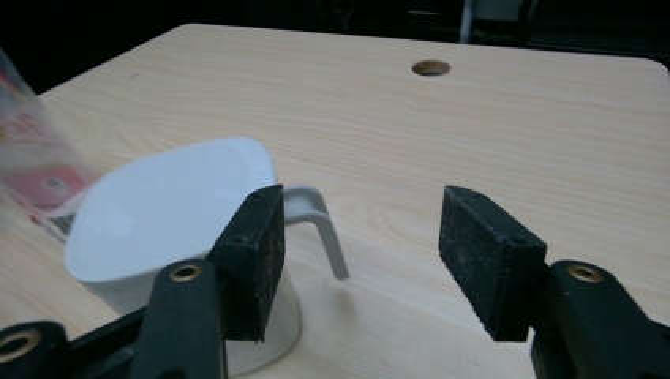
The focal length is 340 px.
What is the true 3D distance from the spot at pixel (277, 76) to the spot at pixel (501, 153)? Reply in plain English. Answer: Around 312 millimetres, point to point.
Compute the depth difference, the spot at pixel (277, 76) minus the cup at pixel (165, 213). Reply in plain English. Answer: The spot at pixel (277, 76) sits 328 millimetres further back.
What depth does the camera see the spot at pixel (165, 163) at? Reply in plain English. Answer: 177 millimetres, roughly.
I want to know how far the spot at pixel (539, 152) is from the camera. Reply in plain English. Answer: Roughly 309 millimetres.
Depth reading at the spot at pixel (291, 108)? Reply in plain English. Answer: 414 millimetres from the camera.
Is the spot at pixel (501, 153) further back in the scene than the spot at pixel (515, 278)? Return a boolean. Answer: True
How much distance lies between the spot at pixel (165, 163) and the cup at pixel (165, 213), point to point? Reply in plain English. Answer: It comes to 38 millimetres.
